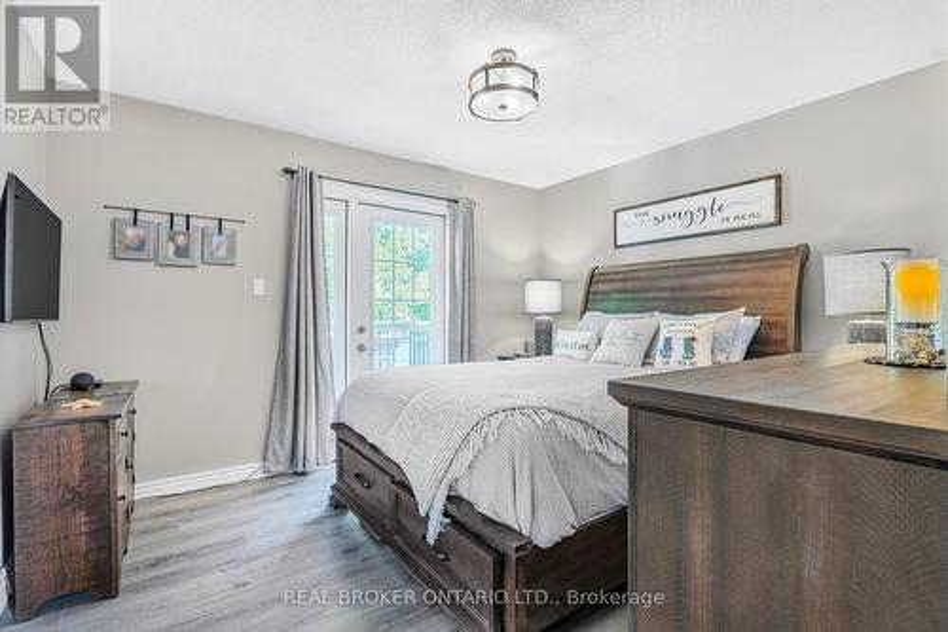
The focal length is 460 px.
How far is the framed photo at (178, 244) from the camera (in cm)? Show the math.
Edges: (157, 246), (200, 246)
True span ≈ 28.2 cm
Apparent span = 200 - 157 = 43 px
Depth = focal length · true span / apparent span = 460 · 28.2 / 43 = 301.7 cm
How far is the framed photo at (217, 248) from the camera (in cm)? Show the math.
Edges: (216, 226), (216, 265)
True span ≈ 26.7 cm
Apparent span = 265 - 226 = 39 px
Depth = focal length · true span / apparent span = 460 · 26.7 / 39 = 314.9 cm
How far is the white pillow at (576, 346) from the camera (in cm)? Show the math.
Edges: (553, 344), (597, 344)
True span ≈ 33.5 cm
Apparent span = 597 - 553 = 44 px
Depth = focal length · true span / apparent span = 460 · 33.5 / 44 = 350.2 cm
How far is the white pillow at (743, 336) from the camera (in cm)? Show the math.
Edges: (751, 315), (736, 362)
True span ≈ 30.5 cm
Apparent span = √((751 - 736)² + (362 - 315)²) = 49 px
Depth = focal length · true span / apparent span = 460 · 30.5 / 49 = 286.3 cm
